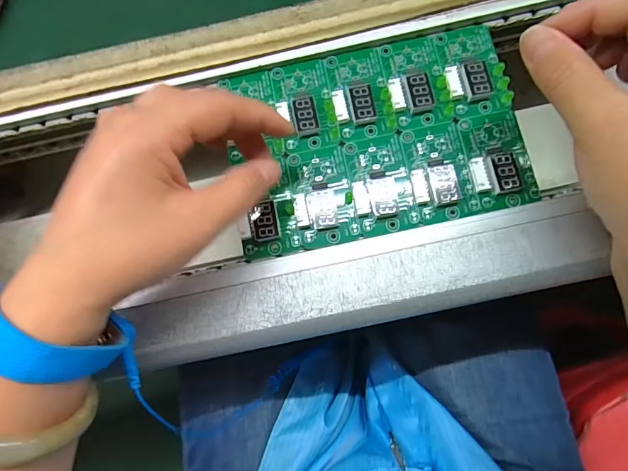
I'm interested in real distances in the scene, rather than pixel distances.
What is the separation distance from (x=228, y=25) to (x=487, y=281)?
0.744 ft

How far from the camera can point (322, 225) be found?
9.79 inches

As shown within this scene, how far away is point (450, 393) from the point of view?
0.367m

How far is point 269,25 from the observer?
0.265m

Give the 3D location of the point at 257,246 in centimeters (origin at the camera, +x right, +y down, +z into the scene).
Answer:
(-3.5, 0.7, 25.0)

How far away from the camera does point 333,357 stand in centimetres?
45.0

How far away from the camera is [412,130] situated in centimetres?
25.9

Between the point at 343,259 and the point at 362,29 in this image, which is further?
the point at 362,29

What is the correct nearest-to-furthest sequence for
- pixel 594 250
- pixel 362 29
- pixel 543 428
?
pixel 594 250 → pixel 362 29 → pixel 543 428

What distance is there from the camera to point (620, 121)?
0.555 ft

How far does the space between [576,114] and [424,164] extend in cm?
8.8

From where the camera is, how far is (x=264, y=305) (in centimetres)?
23.1

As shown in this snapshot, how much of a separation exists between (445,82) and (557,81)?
84mm

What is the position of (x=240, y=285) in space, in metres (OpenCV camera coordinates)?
(-0.043, 0.029, 0.235)

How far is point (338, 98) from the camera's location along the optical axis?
26.0cm

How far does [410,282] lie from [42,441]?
188 millimetres

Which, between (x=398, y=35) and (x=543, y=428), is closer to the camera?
(x=398, y=35)

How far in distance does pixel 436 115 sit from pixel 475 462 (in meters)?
0.266

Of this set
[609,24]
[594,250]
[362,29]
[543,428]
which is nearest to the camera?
[609,24]

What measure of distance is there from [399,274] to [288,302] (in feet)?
0.212

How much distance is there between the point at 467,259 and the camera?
0.750 ft

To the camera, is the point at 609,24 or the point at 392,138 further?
the point at 392,138

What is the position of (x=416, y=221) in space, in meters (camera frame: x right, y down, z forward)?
(0.062, -0.008, 0.246)
